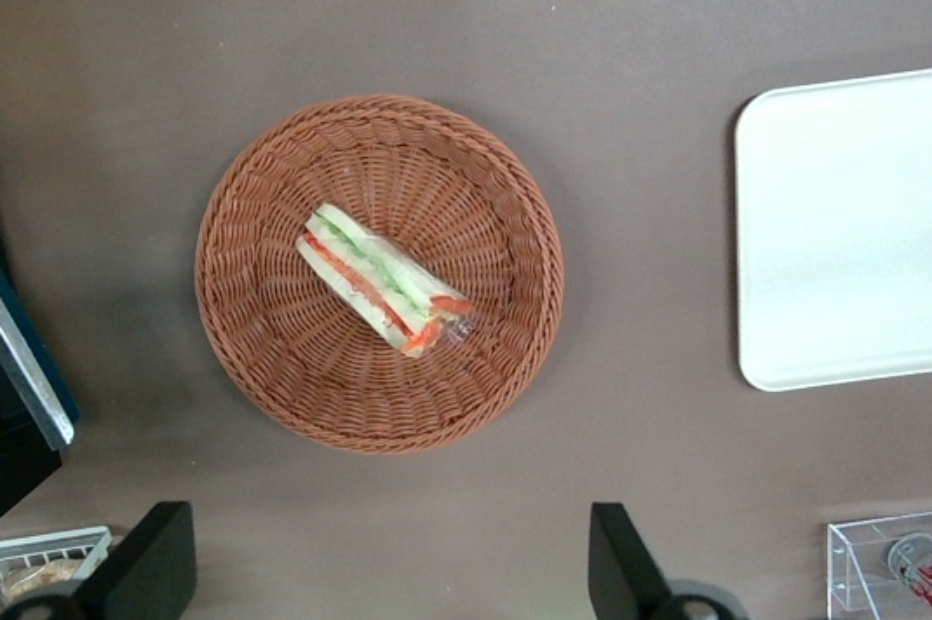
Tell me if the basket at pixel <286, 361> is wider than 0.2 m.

Yes.

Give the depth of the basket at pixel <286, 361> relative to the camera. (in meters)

0.591

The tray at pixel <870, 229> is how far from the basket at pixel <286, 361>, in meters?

0.519

